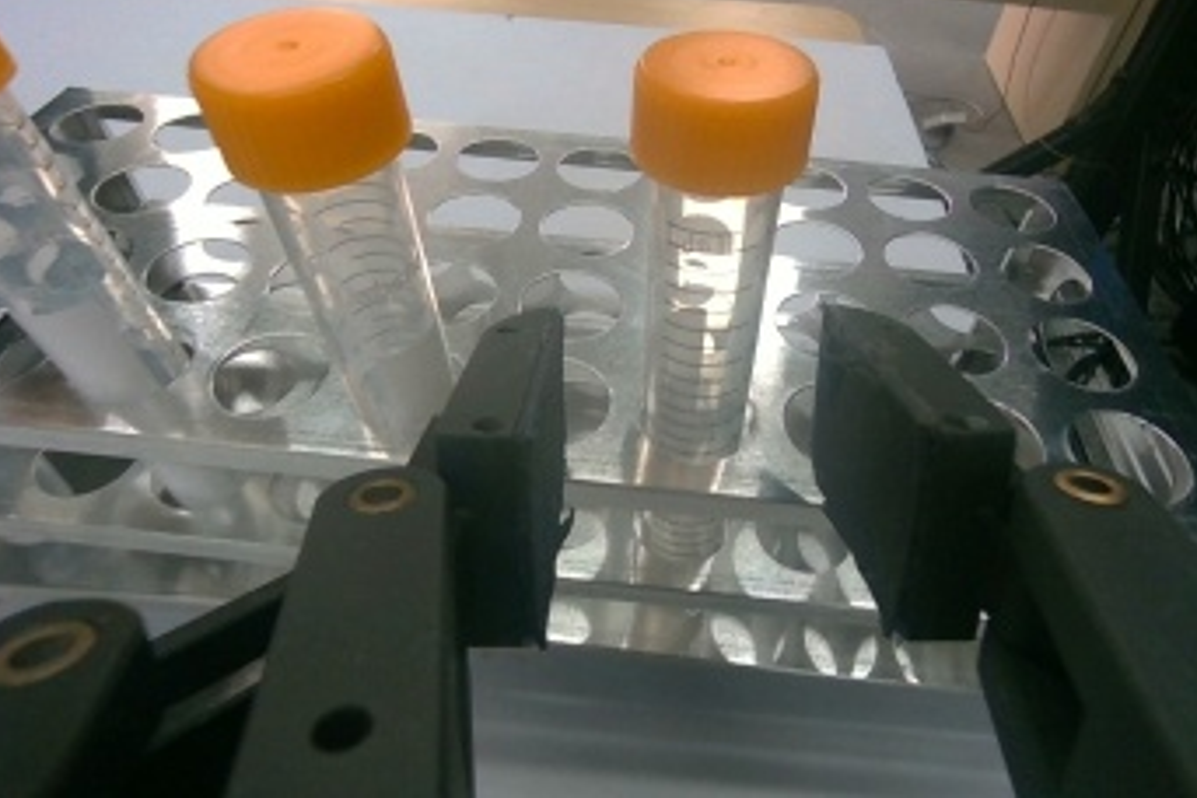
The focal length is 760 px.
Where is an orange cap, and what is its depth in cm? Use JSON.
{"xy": [295, 75], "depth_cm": 7.6}
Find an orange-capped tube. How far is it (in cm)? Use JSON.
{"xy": [722, 82], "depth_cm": 8.1}
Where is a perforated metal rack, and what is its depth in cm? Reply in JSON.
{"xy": [960, 250], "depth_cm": 15.8}
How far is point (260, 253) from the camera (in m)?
0.144
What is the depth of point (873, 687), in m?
0.170
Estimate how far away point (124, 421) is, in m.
0.119
